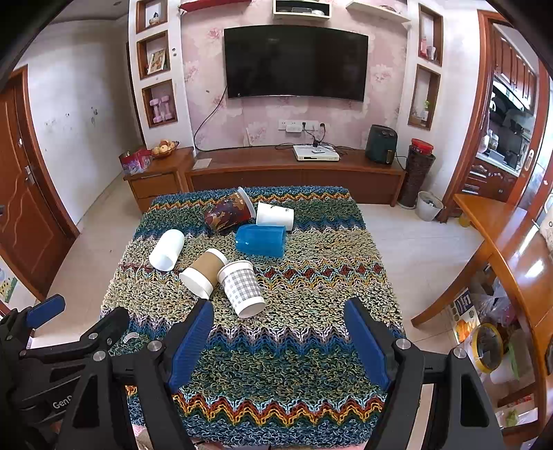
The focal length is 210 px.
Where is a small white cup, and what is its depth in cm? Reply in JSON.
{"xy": [275, 215], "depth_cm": 47.8}
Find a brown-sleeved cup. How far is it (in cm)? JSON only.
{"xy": [203, 272], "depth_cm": 35.9}
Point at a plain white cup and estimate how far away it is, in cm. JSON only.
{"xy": [167, 249], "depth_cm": 41.2}
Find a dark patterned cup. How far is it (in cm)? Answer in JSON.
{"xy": [228, 209], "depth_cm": 48.7}
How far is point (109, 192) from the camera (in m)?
1.937
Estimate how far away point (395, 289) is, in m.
1.135
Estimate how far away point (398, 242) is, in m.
1.393
